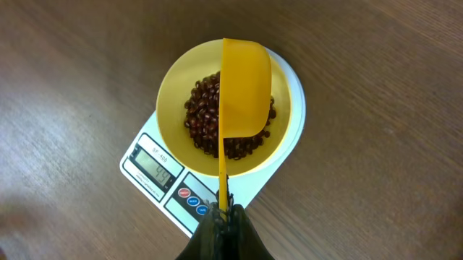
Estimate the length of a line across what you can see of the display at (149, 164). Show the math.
Actual size ≈ 4.8 cm
Edge pixels: (138, 154), (166, 181)
Size in pixels = √((166 - 138)² + (181 - 154)²) = 39 px
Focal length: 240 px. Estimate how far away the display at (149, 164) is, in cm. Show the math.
Depth = focal length × actual size / size in pixels = 240 × 4.8 / 39 = 29.5 cm
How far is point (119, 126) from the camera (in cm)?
31.4
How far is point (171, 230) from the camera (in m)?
0.29
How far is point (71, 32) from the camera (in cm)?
34.2
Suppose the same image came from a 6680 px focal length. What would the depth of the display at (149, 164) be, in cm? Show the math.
Depth = focal length × actual size / size in pixels = 6680 × 4.8 / 39 = 822.2 cm
